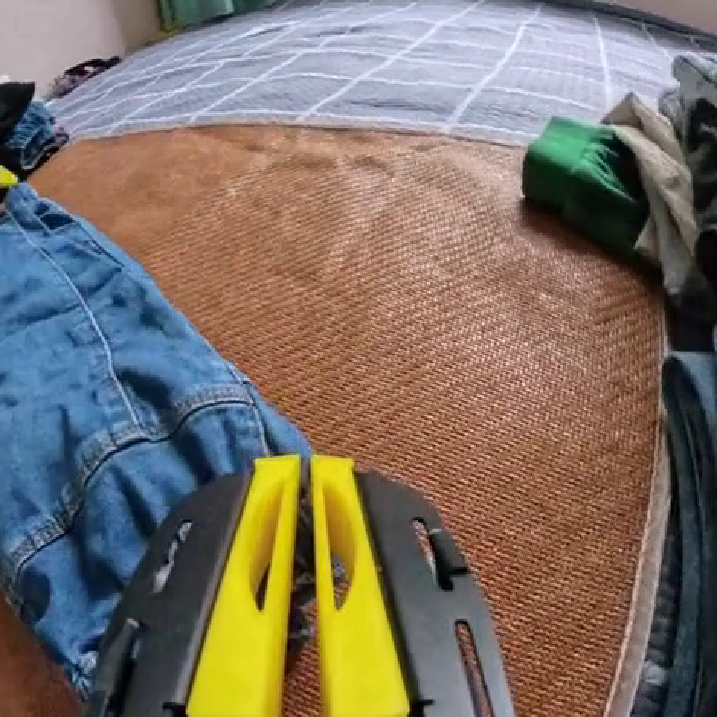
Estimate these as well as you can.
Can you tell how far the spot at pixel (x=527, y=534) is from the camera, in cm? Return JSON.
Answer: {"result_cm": 22.4}
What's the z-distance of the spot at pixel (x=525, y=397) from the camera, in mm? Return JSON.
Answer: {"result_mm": 283}
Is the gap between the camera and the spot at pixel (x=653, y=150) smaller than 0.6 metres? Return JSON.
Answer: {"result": true}
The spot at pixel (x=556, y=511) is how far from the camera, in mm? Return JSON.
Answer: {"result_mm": 231}
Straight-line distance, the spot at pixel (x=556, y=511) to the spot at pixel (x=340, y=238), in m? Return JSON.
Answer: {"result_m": 0.308}
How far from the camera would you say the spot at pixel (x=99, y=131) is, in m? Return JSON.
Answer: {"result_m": 0.782}
